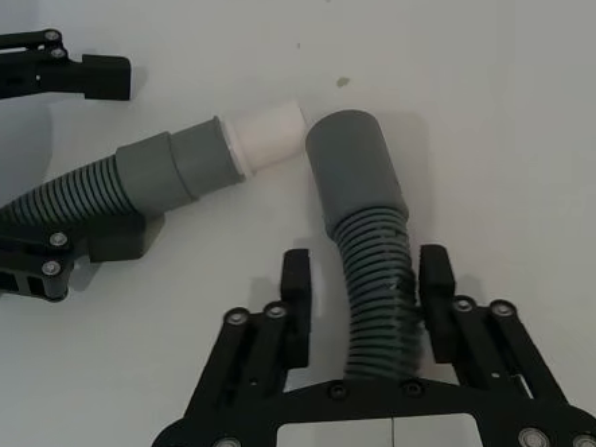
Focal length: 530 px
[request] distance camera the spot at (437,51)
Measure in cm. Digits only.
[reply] 19.2
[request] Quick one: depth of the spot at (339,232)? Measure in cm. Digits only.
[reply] 16.2
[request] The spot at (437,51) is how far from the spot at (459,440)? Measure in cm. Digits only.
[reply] 14.1
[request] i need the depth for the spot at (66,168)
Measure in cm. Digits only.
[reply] 20.1
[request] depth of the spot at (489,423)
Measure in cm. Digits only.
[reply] 10.6
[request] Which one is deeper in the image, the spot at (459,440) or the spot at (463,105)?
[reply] spot at (463,105)
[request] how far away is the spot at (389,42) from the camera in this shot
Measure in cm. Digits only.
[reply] 19.7
